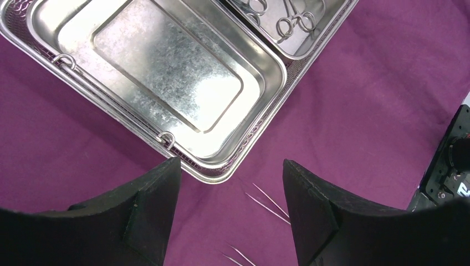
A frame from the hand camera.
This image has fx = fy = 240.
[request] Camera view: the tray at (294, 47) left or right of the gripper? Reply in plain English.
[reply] Going by the photo, right.
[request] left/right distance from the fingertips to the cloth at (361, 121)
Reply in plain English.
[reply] Just about 207 millimeters to the right.
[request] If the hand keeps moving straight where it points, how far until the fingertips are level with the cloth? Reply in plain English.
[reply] Roughly 181 millimeters.
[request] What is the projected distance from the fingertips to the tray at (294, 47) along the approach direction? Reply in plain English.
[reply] Something like 242 millimeters.
